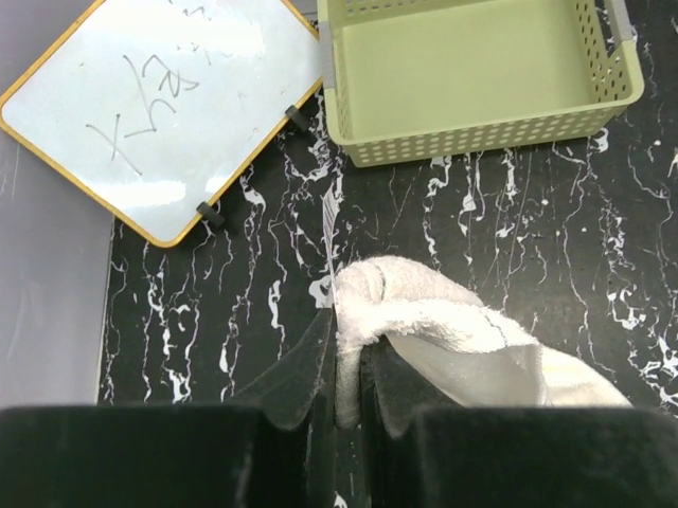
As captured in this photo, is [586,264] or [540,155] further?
[540,155]

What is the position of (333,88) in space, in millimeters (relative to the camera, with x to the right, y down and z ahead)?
(-5, -166, 460)

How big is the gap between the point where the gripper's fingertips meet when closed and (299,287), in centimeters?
36.3

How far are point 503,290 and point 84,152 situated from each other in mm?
453

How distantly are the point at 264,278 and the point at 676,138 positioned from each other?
0.471 meters

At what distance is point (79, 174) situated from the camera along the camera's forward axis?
47.4 centimetres

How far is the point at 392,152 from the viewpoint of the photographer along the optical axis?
48.5 centimetres

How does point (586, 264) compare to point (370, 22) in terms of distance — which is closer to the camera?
point (586, 264)

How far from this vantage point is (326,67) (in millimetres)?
467

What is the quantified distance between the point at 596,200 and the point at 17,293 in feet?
1.972

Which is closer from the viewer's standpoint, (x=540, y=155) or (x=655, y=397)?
(x=655, y=397)

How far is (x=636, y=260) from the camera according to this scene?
17.85 inches

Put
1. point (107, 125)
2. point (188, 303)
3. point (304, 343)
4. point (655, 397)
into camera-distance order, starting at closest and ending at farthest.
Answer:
point (304, 343) < point (655, 397) < point (107, 125) < point (188, 303)

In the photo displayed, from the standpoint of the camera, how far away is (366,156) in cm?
48.8

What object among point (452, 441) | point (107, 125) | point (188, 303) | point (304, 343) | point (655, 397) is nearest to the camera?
point (452, 441)

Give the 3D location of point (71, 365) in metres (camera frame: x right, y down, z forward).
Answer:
(-0.301, 0.126, 0.523)

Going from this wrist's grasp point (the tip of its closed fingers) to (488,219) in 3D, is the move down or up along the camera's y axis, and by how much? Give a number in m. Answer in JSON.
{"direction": "up", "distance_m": 0.057}

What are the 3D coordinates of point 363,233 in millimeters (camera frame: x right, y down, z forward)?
(28, -23, 509)

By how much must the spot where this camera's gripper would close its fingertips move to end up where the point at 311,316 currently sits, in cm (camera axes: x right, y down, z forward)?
(-3.2, 4.8, 35.0)

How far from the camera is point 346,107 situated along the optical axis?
529 millimetres

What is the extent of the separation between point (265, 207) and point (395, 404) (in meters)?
0.478

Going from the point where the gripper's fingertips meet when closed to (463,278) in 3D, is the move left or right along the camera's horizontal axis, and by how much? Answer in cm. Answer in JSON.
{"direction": "right", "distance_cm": 12.8}

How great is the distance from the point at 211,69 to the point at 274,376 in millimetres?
479

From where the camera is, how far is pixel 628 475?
0.029m

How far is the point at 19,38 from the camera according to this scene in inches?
18.73

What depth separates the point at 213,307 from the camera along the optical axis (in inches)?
20.48

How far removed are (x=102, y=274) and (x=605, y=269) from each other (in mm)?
564
